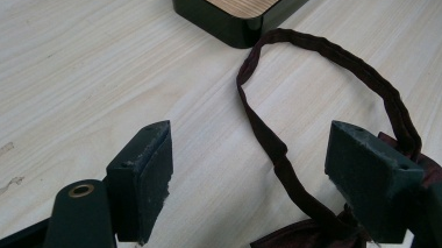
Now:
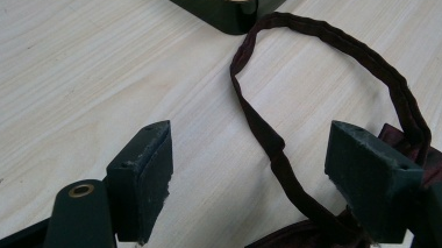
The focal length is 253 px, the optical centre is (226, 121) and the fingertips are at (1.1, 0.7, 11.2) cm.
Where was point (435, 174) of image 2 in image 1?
[426, 178]
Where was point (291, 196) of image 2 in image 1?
[293, 196]
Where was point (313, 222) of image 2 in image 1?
[314, 221]
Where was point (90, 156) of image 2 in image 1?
[105, 158]
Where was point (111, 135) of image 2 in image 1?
[124, 139]
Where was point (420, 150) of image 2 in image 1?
[411, 157]
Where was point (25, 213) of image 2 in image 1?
[44, 209]
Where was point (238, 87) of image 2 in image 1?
[244, 96]
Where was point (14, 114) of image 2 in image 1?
[35, 117]
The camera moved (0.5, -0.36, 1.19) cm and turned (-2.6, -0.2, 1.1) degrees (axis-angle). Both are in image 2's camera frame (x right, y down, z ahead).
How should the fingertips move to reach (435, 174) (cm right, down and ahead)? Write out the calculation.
Same point in image 1: (426, 178)
Lens distortion: small, but the point shifts too little to triangulate reliably
Depth by eye ~ 11.9 cm
Right of the camera ~ 10.0 cm
Down from the camera ~ 2.5 cm
From the fingertips = (right, down, depth) - fingertips = (10.0, 2.5, 11.9) - (1.1, 0.7, 11.2) = (8.9, 1.8, 0.7) cm
If I closed now, would that point be between the fingertips? no
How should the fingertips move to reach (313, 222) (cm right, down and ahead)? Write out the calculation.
Same point in image 1: (314, 221)
Lens distortion: small
Without the rotation = (314, 221) rotated by (2.6, 0.2, -1.1) degrees = (315, 206)
Parallax in y = 206 - 222 = -16 px
Pixels from centre = 206 - 121 = 85 px
Depth = (focal length * move down - pixels from centre * move ahead) / parallax = (253 * (-0.36) - 85 * 1.19) / (-16) = (-91.08 - 101.15) / (-16) = -192.23 / (-16) = 12.0 cm
Right of the camera = (x - centre x) * depth / focal length = (313 - 226) * 12.0 / 253 = 4.1 cm
Down from the camera = (y - centre y) * depth / focal length = (222 - 121) * 12.0 / 253 = 4.8 cm
From the fingertips = (right, down, depth) - fingertips = (4.1, 4.8, 12.0) - (1.1, 0.7, 11.2) = (3.0, 4.1, 0.8) cm
If I closed now, would that point be between the fingertips? no
